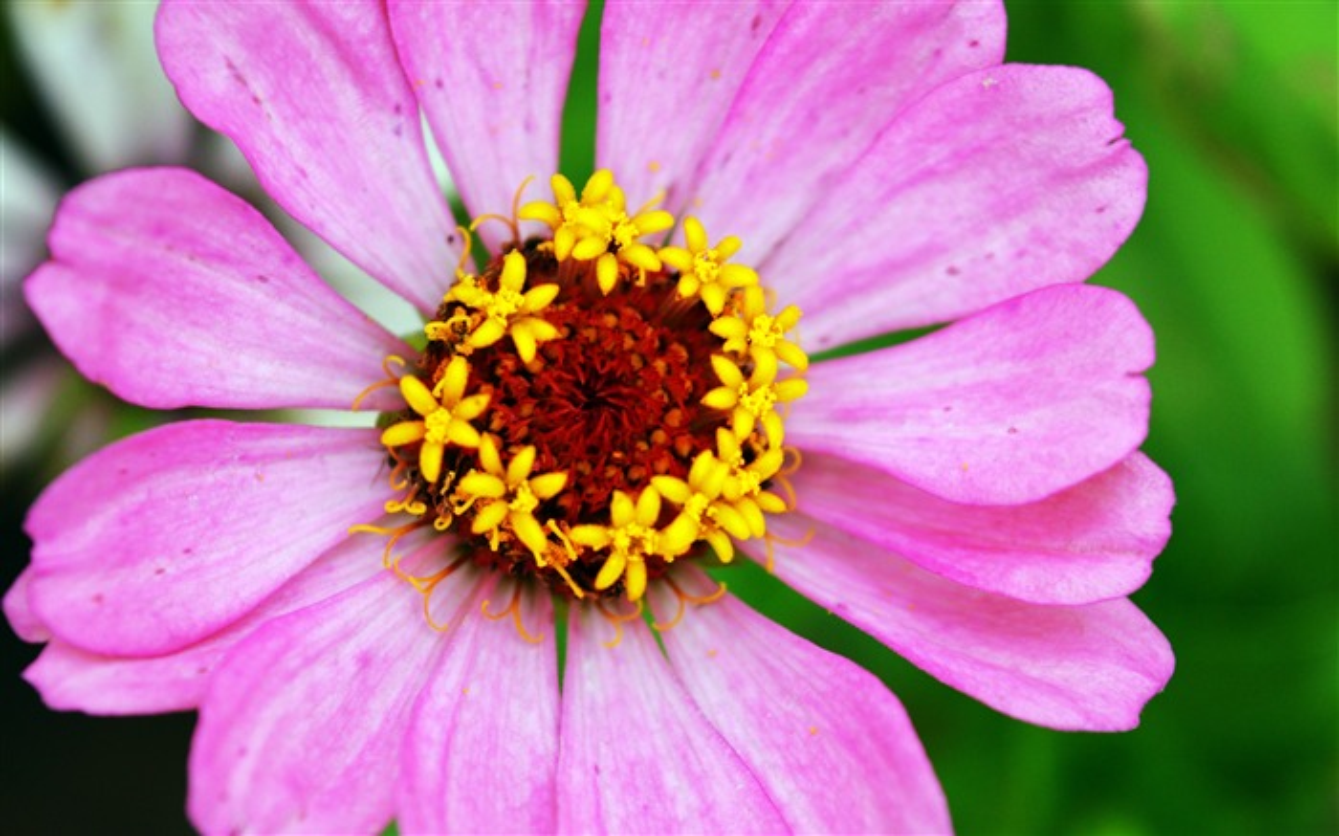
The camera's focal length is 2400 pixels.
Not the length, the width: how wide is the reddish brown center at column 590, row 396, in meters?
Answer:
0.015
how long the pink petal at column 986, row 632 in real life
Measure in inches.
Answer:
0.8
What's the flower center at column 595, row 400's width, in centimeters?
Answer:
2.4
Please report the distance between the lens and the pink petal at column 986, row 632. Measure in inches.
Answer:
4.9
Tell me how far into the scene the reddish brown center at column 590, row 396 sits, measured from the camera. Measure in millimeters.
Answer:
127
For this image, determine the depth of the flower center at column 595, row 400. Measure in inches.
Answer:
5.0
